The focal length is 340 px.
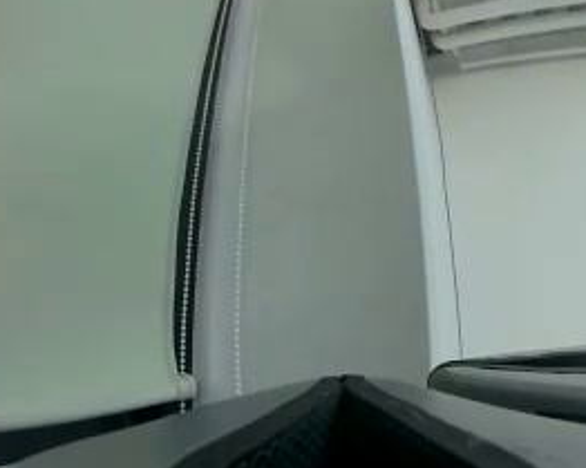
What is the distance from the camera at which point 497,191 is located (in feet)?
4.861

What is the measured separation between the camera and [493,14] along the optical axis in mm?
1249

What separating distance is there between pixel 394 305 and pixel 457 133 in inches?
67.59

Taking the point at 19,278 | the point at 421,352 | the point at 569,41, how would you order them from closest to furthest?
1. the point at 19,278
2. the point at 421,352
3. the point at 569,41

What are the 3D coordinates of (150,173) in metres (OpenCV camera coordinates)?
(-0.125, -0.052, 0.286)

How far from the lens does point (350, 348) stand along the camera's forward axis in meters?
0.252

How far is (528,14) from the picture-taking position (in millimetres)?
1262

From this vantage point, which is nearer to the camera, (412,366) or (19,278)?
(19,278)

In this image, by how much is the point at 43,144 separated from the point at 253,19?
0.312 meters

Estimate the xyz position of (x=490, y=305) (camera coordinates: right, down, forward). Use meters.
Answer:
(0.908, 0.343, 1.391)

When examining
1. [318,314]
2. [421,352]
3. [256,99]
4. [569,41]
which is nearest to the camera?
[421,352]

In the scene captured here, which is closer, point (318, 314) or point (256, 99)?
point (318, 314)

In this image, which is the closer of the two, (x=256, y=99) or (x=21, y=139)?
(x=21, y=139)

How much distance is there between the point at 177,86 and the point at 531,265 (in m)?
1.626

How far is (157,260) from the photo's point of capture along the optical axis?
28.8 cm

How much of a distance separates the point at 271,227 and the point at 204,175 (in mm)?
110

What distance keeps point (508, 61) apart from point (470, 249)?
1.125m

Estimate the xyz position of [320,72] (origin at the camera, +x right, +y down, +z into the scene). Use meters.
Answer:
(0.026, -0.163, 0.318)

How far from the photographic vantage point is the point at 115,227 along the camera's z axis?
251mm

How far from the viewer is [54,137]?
0.680 ft

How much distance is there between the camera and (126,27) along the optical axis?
25.7 cm

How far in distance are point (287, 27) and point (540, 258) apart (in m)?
1.559

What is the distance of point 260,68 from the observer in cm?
36.3
